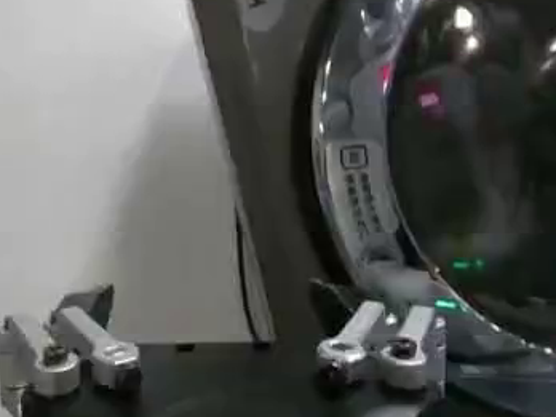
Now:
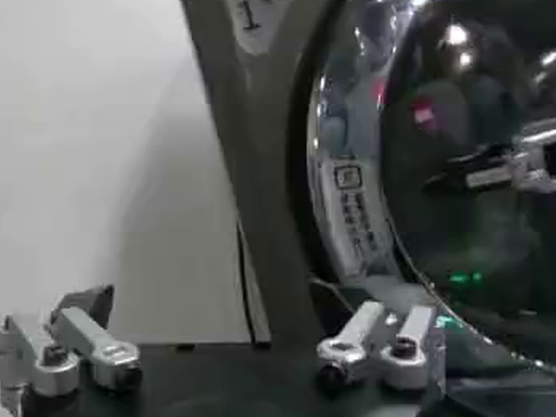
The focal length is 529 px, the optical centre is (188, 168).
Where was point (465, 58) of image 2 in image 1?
[472, 42]
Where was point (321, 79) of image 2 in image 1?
[327, 60]
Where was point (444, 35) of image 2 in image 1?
[451, 18]
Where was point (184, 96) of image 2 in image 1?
[184, 80]
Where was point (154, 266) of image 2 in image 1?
[152, 250]
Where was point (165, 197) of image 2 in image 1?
[164, 181]
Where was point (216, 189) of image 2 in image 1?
[215, 174]
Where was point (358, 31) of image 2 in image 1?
[364, 12]
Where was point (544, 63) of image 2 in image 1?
[552, 48]
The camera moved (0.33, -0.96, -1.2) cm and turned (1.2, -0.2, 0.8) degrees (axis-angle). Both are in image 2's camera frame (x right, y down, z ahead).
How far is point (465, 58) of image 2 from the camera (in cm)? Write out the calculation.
Same point in image 1: (472, 42)
Lens distortion: small
Corrected for the turn = (472, 42) rotated by (-1.2, 0.2, -0.8) degrees = (471, 49)
Disparity in y = 49 - 58 = -9 px, too small to triangulate
Depth ~ 53.4 cm
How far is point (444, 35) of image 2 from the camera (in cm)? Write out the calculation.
Same point in image 1: (451, 18)
Lens distortion: small
Corrected for the turn = (451, 18) rotated by (-1.2, 0.2, -0.8) degrees = (450, 26)
Disparity in y = 26 - 35 = -9 px, too small to triangulate
Depth ~ 52.9 cm
